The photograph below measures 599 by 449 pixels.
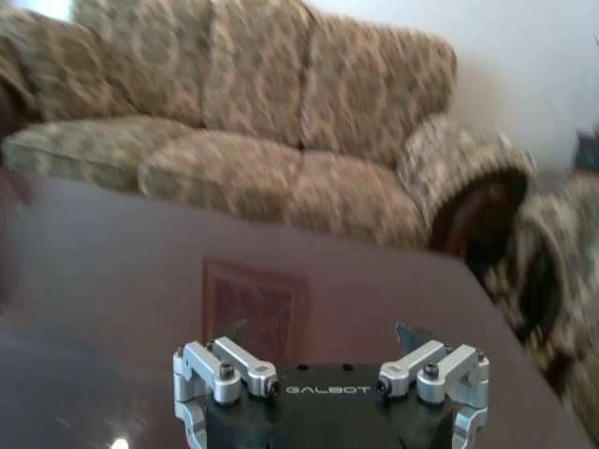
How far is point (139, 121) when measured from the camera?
1496 millimetres

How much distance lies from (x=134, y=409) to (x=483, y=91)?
6.973 feet

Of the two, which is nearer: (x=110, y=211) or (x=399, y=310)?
(x=399, y=310)

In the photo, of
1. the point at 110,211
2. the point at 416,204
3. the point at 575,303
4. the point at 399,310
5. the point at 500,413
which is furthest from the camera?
the point at 416,204

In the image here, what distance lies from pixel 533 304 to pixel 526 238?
17.0 centimetres

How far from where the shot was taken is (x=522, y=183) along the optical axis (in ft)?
3.42

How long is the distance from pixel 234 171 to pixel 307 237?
50.0cm

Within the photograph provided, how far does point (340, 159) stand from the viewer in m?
1.56

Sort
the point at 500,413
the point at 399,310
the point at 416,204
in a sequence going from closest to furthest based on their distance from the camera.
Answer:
1. the point at 500,413
2. the point at 399,310
3. the point at 416,204

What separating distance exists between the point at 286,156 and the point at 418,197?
616mm

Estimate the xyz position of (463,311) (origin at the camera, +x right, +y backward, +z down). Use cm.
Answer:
(32.3, -60.5, 12.3)

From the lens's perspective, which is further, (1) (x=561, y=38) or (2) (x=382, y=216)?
(1) (x=561, y=38)

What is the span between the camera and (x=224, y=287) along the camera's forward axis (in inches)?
21.50

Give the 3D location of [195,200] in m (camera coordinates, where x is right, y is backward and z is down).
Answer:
(-0.389, -1.105, -0.077)

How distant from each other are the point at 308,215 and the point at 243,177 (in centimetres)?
26.2

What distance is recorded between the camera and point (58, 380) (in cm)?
35.4

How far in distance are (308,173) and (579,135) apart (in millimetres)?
1629

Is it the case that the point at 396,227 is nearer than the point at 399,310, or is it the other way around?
the point at 399,310

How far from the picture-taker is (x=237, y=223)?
749 mm

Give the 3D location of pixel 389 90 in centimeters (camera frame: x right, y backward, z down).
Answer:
(44.8, -155.3, -53.2)

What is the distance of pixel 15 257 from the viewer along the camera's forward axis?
1.694 feet

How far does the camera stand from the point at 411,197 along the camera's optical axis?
1267 mm

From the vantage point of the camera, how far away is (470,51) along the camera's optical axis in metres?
1.79
